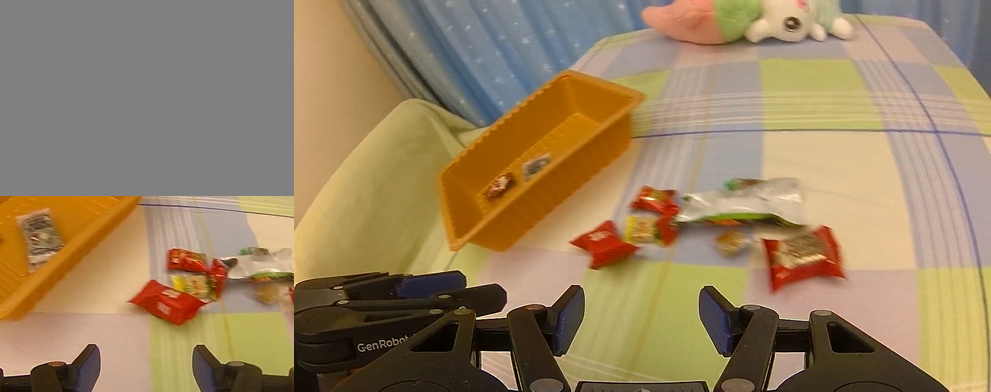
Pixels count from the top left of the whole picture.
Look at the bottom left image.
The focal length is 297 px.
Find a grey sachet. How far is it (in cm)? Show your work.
Location: (40, 236)
Edges: (25, 243), (59, 234)
Apparent size = √((59 - 25)² + (243 - 234)²) = 35 px
True size ≈ 3.8 cm
Depth = focal length × true size / apparent size = 297 × 3.8 / 35 = 32.2 cm
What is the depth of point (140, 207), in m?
0.396
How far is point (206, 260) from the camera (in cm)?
34.5
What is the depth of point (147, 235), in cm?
36.2
